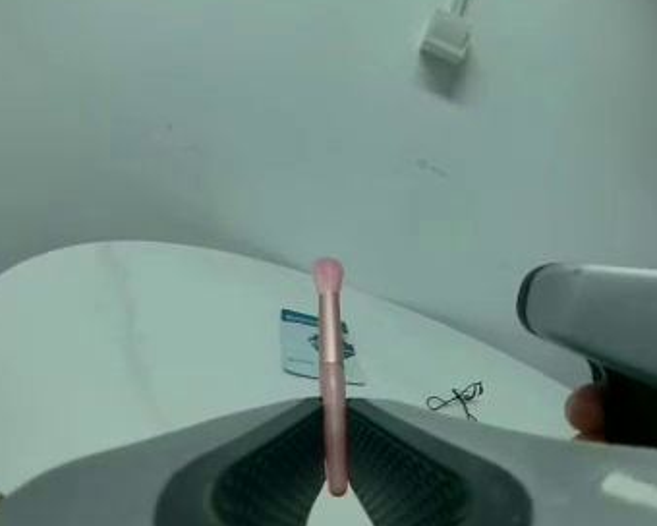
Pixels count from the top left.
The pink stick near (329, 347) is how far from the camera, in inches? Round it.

5

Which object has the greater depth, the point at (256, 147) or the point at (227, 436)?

point at (256, 147)

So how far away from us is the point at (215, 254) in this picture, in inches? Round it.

23

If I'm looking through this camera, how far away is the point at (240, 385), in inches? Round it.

12

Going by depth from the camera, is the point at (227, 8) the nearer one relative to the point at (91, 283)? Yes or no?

No.

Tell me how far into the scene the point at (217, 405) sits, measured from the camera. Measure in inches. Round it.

10

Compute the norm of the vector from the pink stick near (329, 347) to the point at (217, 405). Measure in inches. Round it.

8

